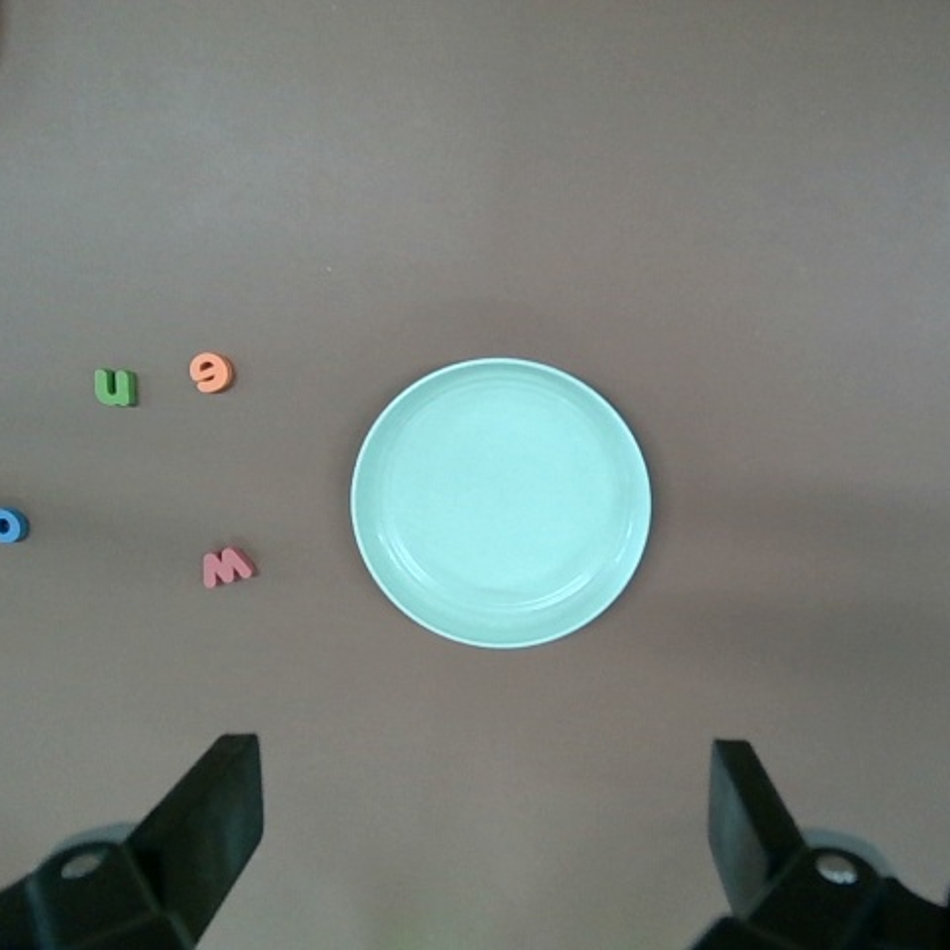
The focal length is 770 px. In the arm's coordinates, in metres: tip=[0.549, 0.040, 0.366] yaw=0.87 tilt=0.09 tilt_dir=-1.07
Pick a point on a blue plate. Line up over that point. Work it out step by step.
Blue plate: at (501, 499)
Where the gripper would land: (539, 459)
Error right in the picture ≈ -0.026 m
Error up in the picture ≈ -0.027 m
Picture right, in the arm's axes = (cos(yaw), sin(yaw)) = (cos(0.87), sin(0.87)) = (0.645, 0.764)
Picture up, in the arm's axes = (-sin(yaw), cos(yaw)) = (-0.764, 0.645)
Move = error right × picture right + error up × picture up = -0.026 × (0.645, 0.764) + (-0.027) × (-0.764, 0.645) = (0.004, -0.037) m
Target = tip + move = (0.549, 0.040) + (0.004, -0.037) = (0.553, 0.003) m
Length of the move = √(0.004² + (-0.037)²) = 0.037 m
Lined up before the move (within 0.02 m)? 0.037 ≥ 0.02, so no
